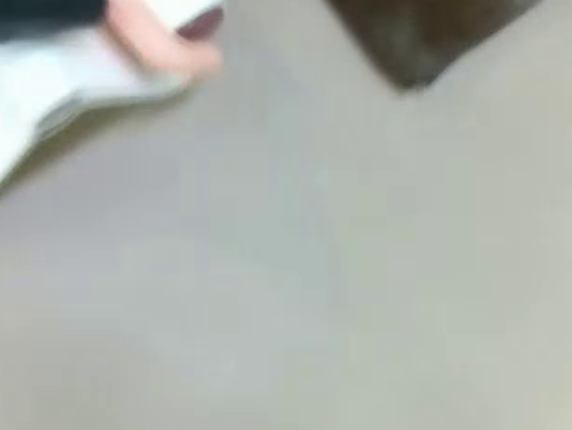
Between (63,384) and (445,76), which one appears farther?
(445,76)

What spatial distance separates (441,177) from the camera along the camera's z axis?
36.1 centimetres

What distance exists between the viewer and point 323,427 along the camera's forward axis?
0.317 metres

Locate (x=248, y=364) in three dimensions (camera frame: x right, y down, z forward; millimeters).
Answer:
(-17, 70, 311)

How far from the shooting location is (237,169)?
1.072 ft

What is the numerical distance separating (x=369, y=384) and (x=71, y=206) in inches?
6.66

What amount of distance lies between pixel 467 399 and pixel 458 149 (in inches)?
5.39

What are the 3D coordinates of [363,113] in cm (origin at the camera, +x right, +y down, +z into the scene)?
(4.1, -5.4, 35.3)

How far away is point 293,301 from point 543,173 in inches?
6.94

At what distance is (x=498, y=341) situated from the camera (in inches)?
14.01

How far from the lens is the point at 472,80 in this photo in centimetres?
38.0

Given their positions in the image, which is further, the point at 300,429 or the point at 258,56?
the point at 258,56

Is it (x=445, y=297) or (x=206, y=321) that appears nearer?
(x=206, y=321)

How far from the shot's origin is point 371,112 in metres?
0.355

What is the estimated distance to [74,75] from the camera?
0.227 metres

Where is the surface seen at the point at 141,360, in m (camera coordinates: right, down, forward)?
(-0.066, 0.066, 0.296)

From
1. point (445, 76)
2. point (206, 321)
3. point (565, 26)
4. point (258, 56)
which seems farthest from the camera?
point (565, 26)

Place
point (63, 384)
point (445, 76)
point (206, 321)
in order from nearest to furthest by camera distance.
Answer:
point (63, 384) → point (206, 321) → point (445, 76)

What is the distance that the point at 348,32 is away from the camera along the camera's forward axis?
1.180 feet

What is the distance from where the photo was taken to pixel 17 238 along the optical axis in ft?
0.948

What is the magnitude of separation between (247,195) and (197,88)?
0.194 ft

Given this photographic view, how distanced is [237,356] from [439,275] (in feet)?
0.384

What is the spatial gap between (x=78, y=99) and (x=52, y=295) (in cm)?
10.0
